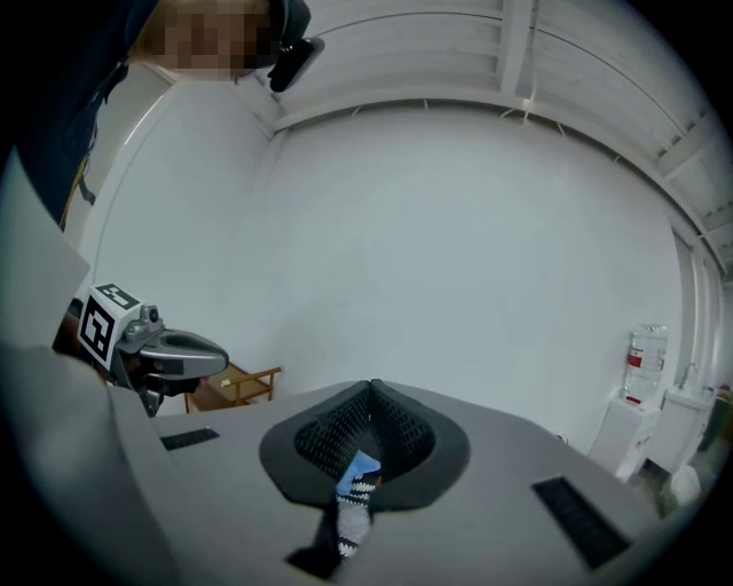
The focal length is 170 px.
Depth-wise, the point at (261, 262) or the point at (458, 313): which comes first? point at (458, 313)
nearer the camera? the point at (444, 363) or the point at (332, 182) point at (444, 363)
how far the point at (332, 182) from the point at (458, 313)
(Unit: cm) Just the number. 112.8
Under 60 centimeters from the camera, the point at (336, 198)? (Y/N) N.
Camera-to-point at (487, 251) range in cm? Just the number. 74.4
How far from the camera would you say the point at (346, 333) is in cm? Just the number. 89.1
